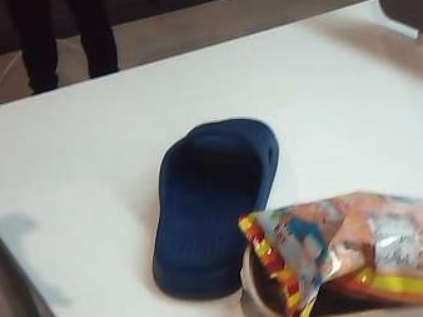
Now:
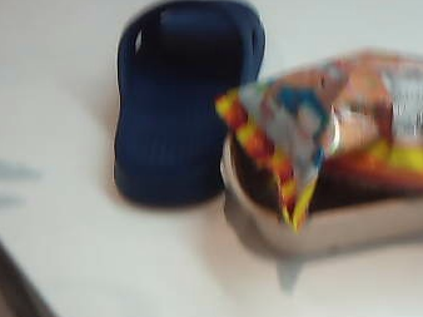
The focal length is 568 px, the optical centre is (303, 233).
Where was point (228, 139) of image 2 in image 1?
[247, 251]
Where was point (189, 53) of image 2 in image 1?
[217, 163]
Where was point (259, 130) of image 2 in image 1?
[273, 248]
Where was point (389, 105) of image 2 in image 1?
[373, 243]
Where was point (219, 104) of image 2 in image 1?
[241, 222]
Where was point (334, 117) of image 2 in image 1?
[331, 250]
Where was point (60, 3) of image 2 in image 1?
[108, 106]
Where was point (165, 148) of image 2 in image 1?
[196, 249]
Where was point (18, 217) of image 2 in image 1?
[75, 302]
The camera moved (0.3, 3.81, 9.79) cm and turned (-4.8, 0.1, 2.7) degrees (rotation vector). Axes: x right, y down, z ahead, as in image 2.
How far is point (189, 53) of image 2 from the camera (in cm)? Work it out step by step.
In image 1: (217, 163)
Lens distortion: small
With the camera's turn undone = (217, 163) rotated by (4.8, -0.1, -2.7) degrees = (210, 118)
Disparity in y = 118 − 53 = 65 px
Pixels from centre = 118 − 233 = -115 px
Depth = (focal length × move down − pixels from centre × move ahead) ÷ disparity = (568 × 3.81 − (-115) × 9.79) ÷ 65 = (2164.08 − (-1125.85)) ÷ 65 = 3289.93 ÷ 65 = 50.6 cm
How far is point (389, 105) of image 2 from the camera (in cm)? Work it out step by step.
In image 1: (373, 243)
Lens distortion: small
With the camera's turn undone = (373, 243) rotated by (4.8, -0.1, -2.7) degrees = (371, 192)
Disparity in y = 192 − 105 = 87 px
Pixels from centre = 192 − 233 = -41 px
Depth = (focal length × move down − pixels from centre × move ahead) ÷ disparity = (568 × 3.81 − (-41) × 9.79) ÷ 87 = (2164.08 − (-401.39)) ÷ 87 = 2565.47 ÷ 87 = 29.5 cm
